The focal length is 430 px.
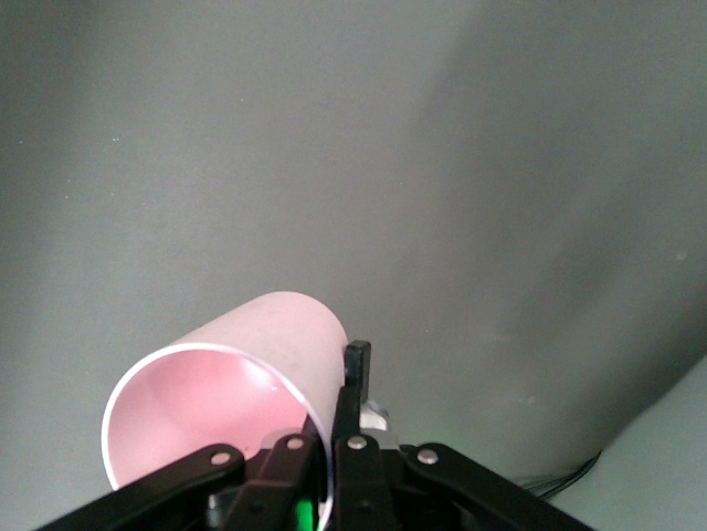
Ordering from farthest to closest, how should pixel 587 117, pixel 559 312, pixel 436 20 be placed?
pixel 559 312
pixel 587 117
pixel 436 20

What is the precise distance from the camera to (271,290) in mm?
617

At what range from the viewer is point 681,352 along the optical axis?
2.338 feet

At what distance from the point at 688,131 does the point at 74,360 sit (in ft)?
3.038

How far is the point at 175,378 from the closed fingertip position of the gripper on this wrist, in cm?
6.3

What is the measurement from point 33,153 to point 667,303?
0.916 meters

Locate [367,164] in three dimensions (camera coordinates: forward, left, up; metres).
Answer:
(0.547, -0.014, 0.131)

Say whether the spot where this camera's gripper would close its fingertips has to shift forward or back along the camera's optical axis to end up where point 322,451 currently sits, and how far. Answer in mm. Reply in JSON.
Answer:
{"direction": "back", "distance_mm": 34}

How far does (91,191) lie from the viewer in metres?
0.538

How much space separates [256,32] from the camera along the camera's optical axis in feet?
1.557

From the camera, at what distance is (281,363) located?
12.9 cm

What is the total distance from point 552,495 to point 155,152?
0.924m

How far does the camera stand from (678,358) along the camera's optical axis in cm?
71.9

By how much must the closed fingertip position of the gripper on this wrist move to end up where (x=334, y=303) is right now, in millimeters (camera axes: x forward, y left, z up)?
(469, 22, 6)

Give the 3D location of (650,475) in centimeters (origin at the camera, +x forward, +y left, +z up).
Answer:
(71.8, -49.8, -35.3)

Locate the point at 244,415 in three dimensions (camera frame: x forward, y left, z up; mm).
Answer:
(190, 50, -66)

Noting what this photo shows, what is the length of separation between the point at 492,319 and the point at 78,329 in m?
0.620

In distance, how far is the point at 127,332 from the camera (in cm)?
63.2

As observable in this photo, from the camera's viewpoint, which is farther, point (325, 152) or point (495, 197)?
point (495, 197)

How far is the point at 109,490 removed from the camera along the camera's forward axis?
2.548 ft

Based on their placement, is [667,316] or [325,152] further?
[667,316]

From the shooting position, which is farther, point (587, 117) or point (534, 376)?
point (534, 376)

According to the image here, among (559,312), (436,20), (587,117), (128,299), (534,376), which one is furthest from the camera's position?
(534,376)

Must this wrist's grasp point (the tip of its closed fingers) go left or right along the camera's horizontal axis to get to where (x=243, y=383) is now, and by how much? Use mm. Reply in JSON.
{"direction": "left", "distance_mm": 41}

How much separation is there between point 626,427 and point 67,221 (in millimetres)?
973

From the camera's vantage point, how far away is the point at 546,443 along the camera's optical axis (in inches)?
31.14

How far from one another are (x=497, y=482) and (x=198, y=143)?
52.0 centimetres
